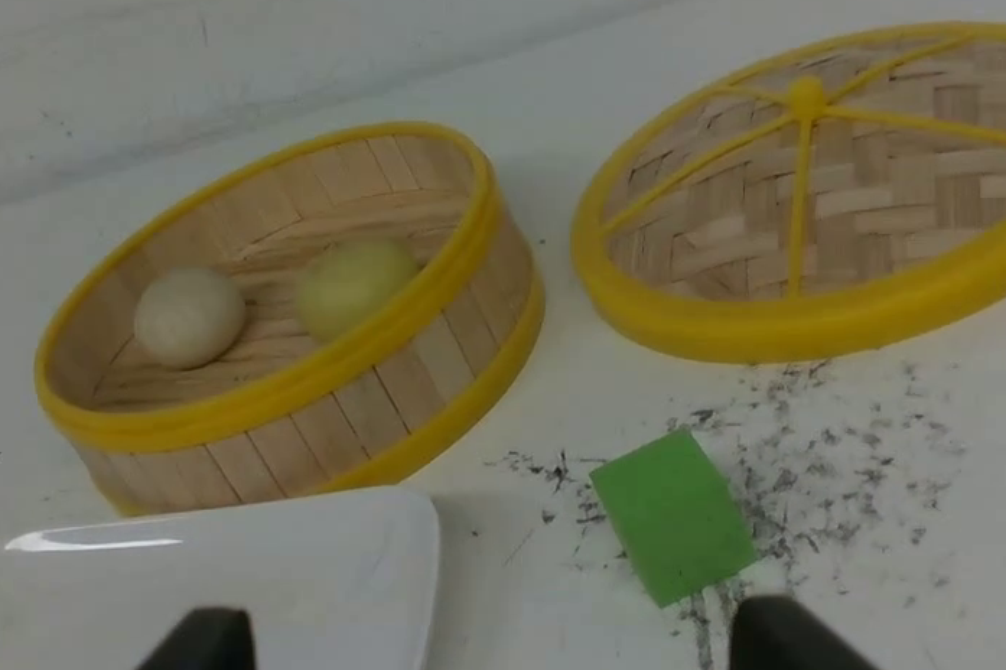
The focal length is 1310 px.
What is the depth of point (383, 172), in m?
0.657
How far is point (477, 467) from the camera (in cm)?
50.5
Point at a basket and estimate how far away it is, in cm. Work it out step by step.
Pixel: (300, 418)
Edge pixels: (75, 447), (516, 227)
Size in pixels = √((516 − 75)² + (447 − 227)²) = 493 px
True size ≈ 20.2 cm
Distance from the camera = focal length × true size / size in pixels = 1310 × 20.2 / 493 = 53.7 cm
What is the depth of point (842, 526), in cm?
40.5
